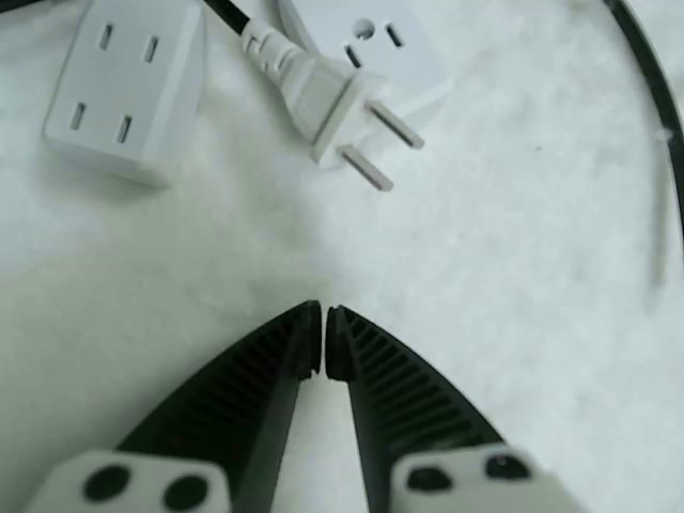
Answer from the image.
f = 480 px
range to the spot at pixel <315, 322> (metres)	0.12
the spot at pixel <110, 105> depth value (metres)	0.12
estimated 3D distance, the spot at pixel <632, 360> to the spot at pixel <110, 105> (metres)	0.15
